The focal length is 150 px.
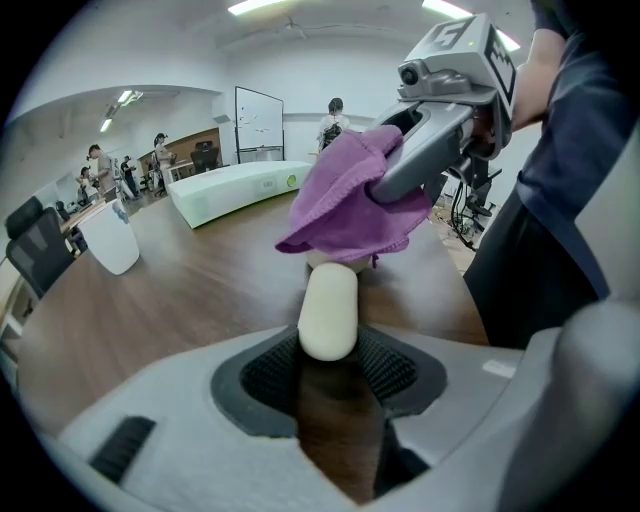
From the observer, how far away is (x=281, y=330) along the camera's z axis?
8.8 centimetres

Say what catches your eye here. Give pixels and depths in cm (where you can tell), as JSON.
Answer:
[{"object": "cloth", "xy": [350, 195]}, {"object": "small cream-white plastic fan", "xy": [330, 311], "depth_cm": 9.7}]

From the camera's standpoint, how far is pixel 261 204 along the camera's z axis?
0.962 feet

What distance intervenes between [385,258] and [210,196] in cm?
28.7

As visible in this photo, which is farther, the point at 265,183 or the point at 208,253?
the point at 265,183

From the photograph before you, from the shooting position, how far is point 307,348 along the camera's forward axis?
0.281 ft

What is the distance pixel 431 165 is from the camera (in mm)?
80

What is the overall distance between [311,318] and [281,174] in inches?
12.58

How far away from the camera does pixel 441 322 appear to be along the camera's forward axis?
4.55 inches

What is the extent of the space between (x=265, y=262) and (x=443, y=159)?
0.617ft

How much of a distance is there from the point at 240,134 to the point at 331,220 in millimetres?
2508

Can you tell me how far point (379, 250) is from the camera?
0.108 m

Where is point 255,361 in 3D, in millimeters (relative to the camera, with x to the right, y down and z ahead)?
(-31, 48, 54)

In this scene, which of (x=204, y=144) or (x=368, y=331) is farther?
(x=204, y=144)

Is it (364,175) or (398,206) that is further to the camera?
(398,206)

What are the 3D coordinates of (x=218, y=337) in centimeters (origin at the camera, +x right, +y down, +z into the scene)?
(-8.4, 6.7, 9.6)

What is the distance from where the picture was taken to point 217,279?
0.459 feet

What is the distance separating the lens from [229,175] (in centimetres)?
25.5
